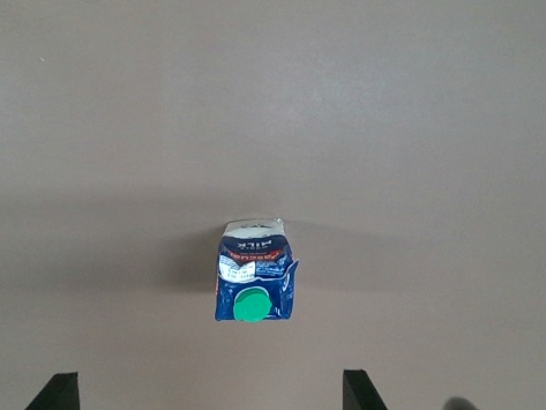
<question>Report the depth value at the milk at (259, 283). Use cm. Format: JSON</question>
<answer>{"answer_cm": 40.2}</answer>
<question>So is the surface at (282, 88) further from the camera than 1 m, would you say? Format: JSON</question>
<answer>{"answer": false}</answer>
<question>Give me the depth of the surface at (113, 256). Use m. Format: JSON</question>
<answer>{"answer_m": 0.588}</answer>
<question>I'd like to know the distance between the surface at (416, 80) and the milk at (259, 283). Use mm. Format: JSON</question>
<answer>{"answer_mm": 339}</answer>
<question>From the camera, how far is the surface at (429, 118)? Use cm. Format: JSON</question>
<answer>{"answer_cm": 57.8}</answer>
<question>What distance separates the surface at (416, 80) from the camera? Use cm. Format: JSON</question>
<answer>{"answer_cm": 57.1}</answer>
